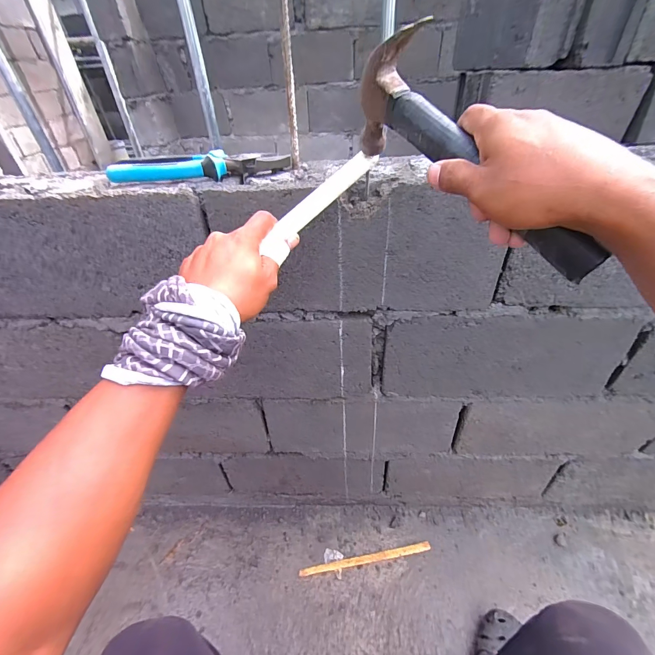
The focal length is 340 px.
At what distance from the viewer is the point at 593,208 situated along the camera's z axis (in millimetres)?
197

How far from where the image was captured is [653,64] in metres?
0.88

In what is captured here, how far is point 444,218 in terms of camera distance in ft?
1.43

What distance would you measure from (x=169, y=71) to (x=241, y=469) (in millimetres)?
2000

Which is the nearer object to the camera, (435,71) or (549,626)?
(549,626)

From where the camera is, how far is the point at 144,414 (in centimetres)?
25.0

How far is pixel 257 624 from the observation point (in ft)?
2.45

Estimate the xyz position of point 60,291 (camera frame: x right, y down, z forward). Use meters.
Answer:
(-0.414, -0.055, 0.524)

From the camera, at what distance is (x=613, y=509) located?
90.7cm

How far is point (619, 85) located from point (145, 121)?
190.8 cm

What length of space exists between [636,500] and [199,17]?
2.50 m

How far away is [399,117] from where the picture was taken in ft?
1.02

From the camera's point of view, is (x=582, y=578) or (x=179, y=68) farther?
(x=179, y=68)

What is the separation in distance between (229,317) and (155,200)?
0.25m

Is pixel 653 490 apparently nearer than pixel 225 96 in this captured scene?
Yes

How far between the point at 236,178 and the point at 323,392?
39.1 centimetres

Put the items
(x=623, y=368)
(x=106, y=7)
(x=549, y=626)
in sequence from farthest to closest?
1. (x=106, y=7)
2. (x=623, y=368)
3. (x=549, y=626)

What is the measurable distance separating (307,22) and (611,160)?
1.93 metres

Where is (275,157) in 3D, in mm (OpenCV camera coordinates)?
(-70, -226, 460)

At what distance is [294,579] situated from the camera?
0.81 meters

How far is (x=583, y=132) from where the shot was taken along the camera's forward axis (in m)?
0.21

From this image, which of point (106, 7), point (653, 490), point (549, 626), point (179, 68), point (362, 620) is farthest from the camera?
point (179, 68)

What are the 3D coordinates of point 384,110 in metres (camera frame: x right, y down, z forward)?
(0.053, -0.199, 0.320)
